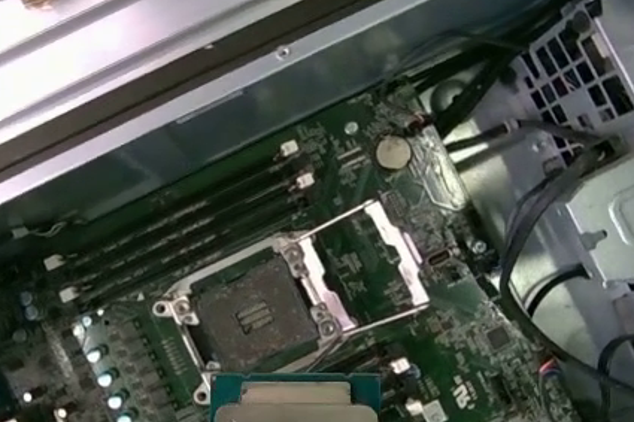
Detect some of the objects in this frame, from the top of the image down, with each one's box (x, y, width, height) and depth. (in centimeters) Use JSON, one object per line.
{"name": "black cable", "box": [383, 31, 117, 58], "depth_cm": 36.5}
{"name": "black cable", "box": [445, 119, 159, 35], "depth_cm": 35.9}
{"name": "black cable", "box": [527, 264, 62, 54], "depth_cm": 34.6}

